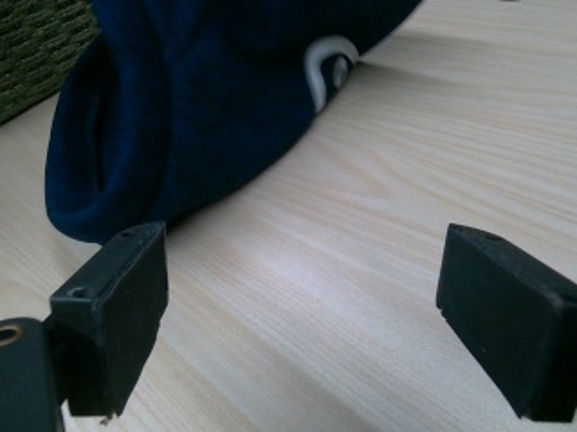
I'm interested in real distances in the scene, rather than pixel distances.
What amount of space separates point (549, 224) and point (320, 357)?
12.6cm

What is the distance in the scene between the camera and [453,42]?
0.314 metres

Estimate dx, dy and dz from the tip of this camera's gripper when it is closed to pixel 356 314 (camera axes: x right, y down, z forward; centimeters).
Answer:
(2.8, 3.7, 6.2)

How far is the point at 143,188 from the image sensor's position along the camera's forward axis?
0.199 meters

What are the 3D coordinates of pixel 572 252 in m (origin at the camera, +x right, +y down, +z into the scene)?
(0.125, 0.016, 0.180)

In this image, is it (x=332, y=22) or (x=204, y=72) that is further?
(x=332, y=22)

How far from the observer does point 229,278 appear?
0.644ft

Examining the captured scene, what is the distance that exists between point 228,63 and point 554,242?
0.189m

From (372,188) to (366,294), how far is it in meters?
0.068

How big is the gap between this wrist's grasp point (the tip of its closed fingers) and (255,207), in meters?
0.115

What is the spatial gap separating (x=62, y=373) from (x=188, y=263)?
0.468ft

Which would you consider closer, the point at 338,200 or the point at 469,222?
the point at 469,222

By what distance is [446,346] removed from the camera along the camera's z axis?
0.161 meters

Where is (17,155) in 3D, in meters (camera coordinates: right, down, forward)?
(-0.218, -0.049, 0.301)

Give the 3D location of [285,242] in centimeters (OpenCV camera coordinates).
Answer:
(-0.2, 1.4, 20.6)

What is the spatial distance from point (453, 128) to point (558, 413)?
20.2 centimetres

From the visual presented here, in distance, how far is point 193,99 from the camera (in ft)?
0.695

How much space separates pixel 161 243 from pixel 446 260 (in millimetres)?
72

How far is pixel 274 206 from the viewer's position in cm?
22.5

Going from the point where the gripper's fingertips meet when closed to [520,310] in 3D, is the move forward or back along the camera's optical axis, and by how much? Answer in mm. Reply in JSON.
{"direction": "back", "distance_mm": 37}

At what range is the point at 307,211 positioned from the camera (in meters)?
0.219

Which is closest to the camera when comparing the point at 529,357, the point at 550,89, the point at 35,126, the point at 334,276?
the point at 529,357

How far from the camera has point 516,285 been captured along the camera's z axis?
76 millimetres

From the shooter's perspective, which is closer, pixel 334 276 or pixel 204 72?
pixel 334 276

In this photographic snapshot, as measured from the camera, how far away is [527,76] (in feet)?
0.888

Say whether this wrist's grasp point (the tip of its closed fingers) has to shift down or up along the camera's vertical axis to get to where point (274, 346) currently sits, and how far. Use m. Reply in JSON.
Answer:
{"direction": "down", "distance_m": 0.050}

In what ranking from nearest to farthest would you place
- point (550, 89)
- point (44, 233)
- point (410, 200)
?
point (410, 200), point (44, 233), point (550, 89)
